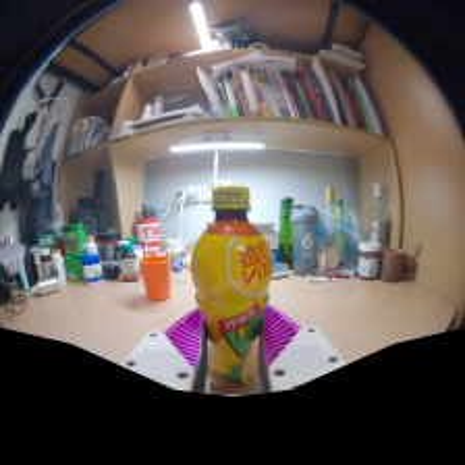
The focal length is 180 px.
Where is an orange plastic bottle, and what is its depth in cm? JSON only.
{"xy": [231, 260], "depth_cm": 9.6}
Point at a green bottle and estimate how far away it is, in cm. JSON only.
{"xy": [285, 252], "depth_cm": 62.0}
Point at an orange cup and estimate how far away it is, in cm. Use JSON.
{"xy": [156, 272], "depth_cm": 35.4}
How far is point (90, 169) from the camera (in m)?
0.704
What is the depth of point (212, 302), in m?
0.102
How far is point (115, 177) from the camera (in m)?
0.536
